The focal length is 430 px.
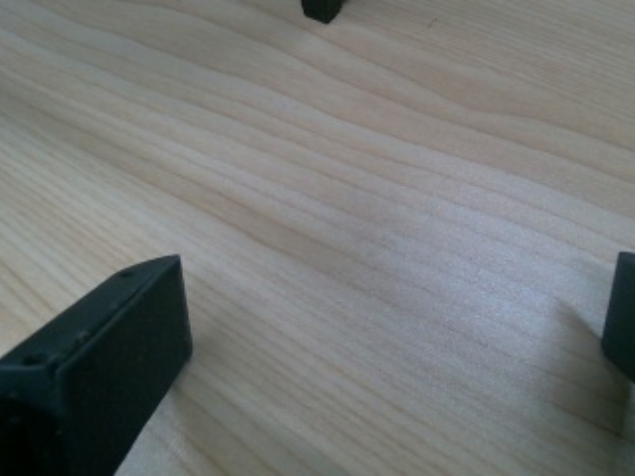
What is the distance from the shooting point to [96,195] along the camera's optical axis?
4.72 inches

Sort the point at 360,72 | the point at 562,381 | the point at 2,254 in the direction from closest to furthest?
the point at 562,381 → the point at 2,254 → the point at 360,72

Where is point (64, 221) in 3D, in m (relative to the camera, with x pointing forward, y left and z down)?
(0.117, 0.065, -0.004)

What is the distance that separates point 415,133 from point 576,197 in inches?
1.82

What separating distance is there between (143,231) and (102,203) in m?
0.015

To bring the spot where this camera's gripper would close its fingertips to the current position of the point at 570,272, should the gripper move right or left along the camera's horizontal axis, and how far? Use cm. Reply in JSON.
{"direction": "right", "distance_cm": 4.3}

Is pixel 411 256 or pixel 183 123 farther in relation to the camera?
pixel 183 123

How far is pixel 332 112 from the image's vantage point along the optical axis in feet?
0.417

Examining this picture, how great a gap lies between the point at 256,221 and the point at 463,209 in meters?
0.053

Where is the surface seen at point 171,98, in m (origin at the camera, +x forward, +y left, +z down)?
(0.134, 0.044, -0.042)

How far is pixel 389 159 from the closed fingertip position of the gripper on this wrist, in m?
0.031

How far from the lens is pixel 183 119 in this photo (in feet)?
0.426

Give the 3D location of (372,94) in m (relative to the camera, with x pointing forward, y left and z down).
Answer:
(0.129, -0.017, -0.043)

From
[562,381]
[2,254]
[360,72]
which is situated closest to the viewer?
[562,381]

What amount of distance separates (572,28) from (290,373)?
0.464ft

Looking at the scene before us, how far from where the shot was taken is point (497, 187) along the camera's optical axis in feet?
0.364

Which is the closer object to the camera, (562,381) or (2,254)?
(562,381)

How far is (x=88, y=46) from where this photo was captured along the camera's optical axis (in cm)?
14.8

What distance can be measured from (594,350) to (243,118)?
110 mm

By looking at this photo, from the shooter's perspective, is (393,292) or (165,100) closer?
(393,292)

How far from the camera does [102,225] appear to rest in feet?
0.378

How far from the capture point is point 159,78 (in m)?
0.139

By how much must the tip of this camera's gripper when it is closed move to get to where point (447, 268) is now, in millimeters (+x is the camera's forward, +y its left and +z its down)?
(-9, -13, -1)

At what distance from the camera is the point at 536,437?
85mm

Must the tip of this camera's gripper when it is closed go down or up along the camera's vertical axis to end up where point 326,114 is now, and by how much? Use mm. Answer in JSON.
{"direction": "up", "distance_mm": 45}

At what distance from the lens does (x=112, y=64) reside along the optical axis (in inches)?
5.62

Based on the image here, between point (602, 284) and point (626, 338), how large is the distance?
25 millimetres
